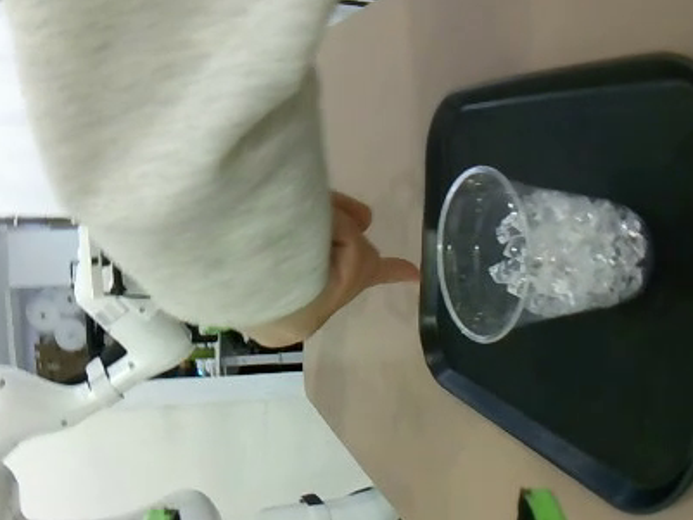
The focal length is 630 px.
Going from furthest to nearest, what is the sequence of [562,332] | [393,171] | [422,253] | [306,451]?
[306,451] → [393,171] → [422,253] → [562,332]

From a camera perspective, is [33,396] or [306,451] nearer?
[33,396]

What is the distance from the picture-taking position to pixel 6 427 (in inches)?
26.39

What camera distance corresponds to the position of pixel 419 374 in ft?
2.066

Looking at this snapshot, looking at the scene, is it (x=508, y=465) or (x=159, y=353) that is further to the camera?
(x=159, y=353)

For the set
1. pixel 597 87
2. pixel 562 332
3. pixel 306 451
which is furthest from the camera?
pixel 306 451

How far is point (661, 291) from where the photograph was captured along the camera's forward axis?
33.0 centimetres

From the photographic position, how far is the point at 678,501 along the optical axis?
1.010 feet

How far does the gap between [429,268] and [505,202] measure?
0.816ft

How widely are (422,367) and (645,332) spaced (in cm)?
30.4

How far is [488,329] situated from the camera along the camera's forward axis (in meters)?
0.330

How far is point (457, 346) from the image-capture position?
0.554 metres

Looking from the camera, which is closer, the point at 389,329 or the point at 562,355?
the point at 562,355

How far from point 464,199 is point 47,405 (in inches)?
23.90

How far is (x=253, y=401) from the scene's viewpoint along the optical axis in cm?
190.3

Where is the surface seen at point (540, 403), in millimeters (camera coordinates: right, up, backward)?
(146, -105, -440)

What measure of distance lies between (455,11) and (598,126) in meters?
0.223

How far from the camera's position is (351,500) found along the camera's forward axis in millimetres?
890

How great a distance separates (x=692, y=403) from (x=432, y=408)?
32.4 cm

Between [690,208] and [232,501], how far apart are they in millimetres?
1879

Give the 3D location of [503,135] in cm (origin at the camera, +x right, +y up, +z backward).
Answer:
(12.5, 10.0, -47.7)

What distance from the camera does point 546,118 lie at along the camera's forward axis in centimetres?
42.5

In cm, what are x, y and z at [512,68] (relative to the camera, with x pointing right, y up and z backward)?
(13.1, 15.2, -46.3)
